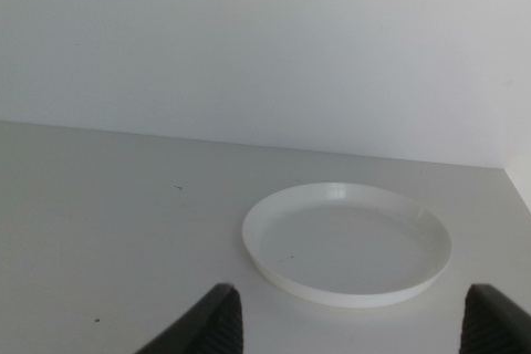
the white bowl seen at <346, 241> distance (gripper tips) - 34.4 centimetres.
